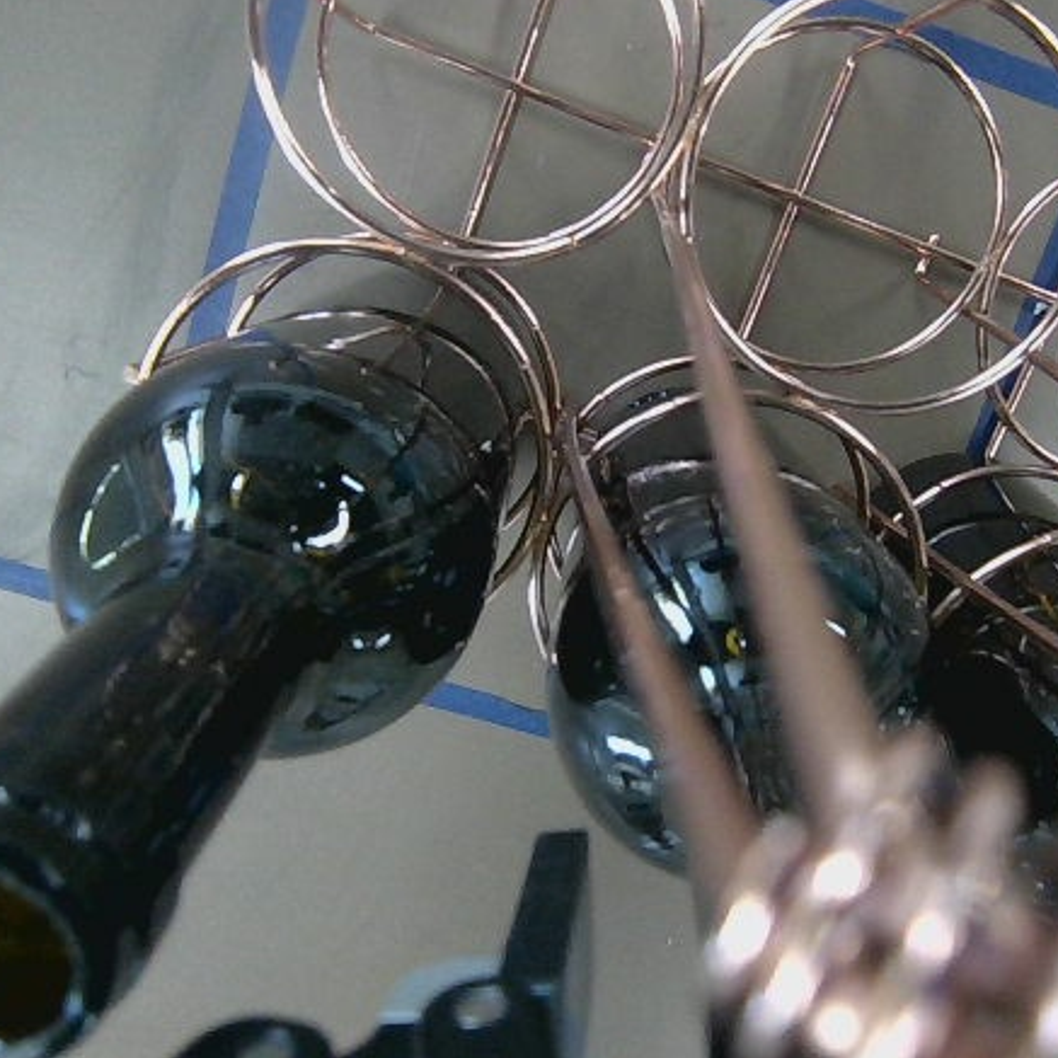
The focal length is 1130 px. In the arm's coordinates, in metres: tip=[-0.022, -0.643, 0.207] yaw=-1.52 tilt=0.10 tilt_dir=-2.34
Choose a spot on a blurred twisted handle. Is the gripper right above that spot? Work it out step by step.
Blurred twisted handle: pixel (909, 916)
Going straight down, the gripper lands at: (665, 543)
Error right in the image ≈ 0.012 m
Error up in the image ≈ 0.015 m, ignoring height (the point only appears below the landing spot because of the viewpoint)
Image right, in the arm's axes = (cos(yaw), sin(yaw)) = (cos(-1.52), sin(-1.52)) = (0.051, -0.999)
Image up, in the arm's axes = (-sin(yaw), cos(yaw)) = (0.999, 0.051)
Move = error right × image right + error up × image up = 0.012 × (0.051, -0.999) + 0.015 × (0.999, 0.051) = (0.016, -0.011) m
New position = tip + move = (-0.022, -0.643) + (0.016, -0.011) = (-0.006, -0.654) m
Distance to move = √(0.016² + (-0.011)²) = 0.019 m
Lined up (within 0.02 m)? 0.019 < 0.02, so yes
